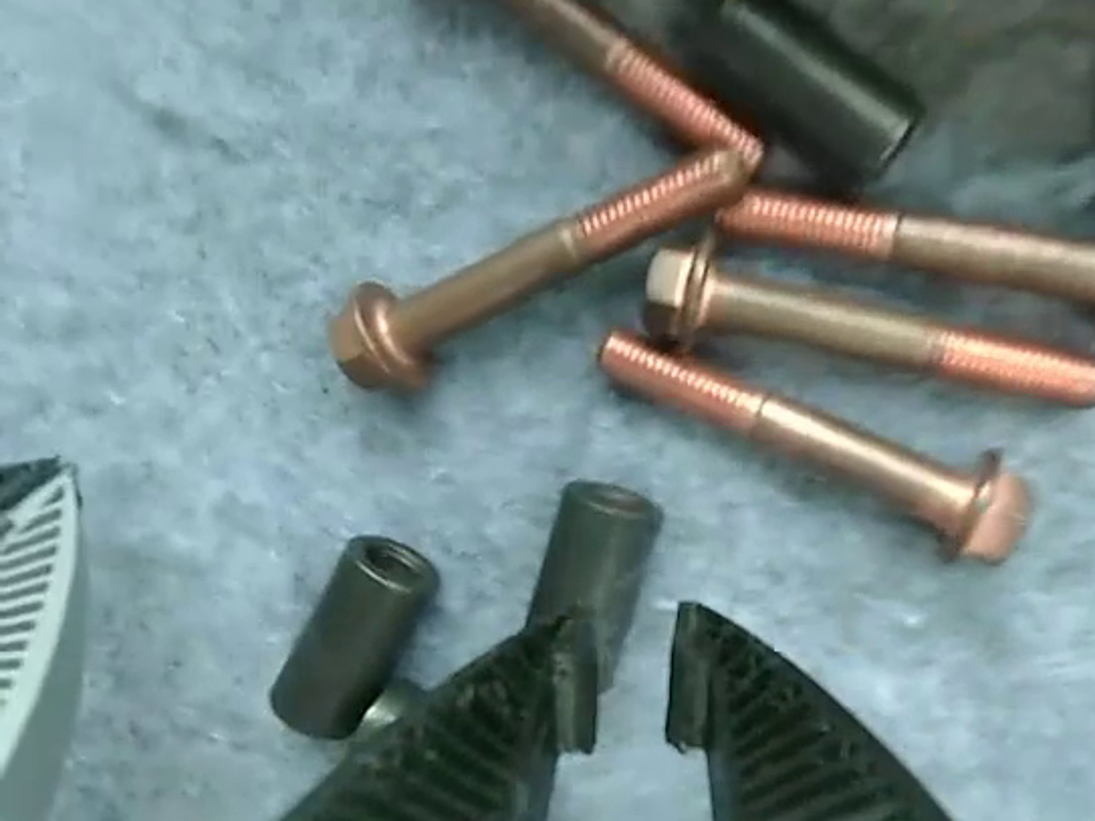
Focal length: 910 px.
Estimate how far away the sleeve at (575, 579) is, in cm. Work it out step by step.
True size: about 1.8 cm
Endpoints: (541, 569), (638, 598)
Size in pixels = sqrt((638 - 541)^2 + (598 - 569)^2) = 101 px
Distance = focal length * true size / size in pixels = 910 * 1.8 / 101 = 16.2 cm
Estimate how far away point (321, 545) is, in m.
0.17
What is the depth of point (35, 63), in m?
0.17
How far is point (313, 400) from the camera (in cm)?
17.2
